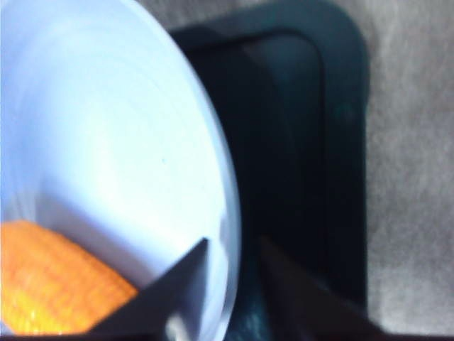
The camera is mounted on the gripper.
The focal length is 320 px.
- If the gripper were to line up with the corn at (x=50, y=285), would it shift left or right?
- Left.
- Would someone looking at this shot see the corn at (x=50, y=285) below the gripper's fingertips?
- Yes.
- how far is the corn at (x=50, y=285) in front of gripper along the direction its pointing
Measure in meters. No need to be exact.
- ~0.02 m.
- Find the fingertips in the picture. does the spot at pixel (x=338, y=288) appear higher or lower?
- Lower.
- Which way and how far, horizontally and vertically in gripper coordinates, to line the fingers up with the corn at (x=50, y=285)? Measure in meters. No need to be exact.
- Left 0.09 m, then down 0.03 m.
